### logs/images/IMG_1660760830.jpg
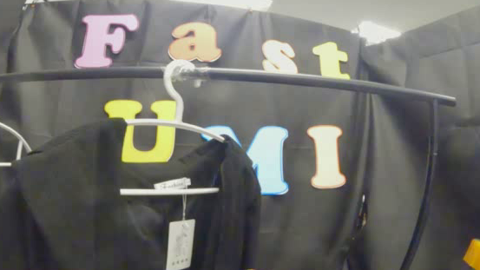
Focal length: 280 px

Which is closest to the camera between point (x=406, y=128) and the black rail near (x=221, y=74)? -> The black rail near (x=221, y=74).
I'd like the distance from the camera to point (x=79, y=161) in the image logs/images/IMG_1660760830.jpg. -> 253 mm.
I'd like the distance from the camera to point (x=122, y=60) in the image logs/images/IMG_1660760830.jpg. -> 1163 mm.
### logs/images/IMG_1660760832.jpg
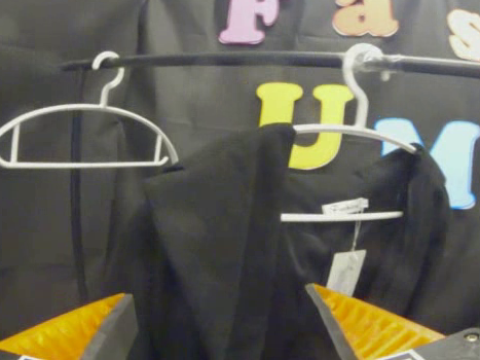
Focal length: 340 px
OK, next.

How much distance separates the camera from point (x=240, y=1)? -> 1144 mm.
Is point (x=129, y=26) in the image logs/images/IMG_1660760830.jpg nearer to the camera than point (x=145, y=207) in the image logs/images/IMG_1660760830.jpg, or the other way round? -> Point (x=145, y=207) in the image logs/images/IMG_1660760830.jpg.
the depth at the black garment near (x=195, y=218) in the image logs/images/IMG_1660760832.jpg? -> 268 mm.
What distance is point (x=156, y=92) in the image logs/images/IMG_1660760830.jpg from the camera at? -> 1159 mm.
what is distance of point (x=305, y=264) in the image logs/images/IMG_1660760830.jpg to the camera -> 1121 mm.
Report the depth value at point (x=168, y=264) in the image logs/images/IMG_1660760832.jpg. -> 274 mm.
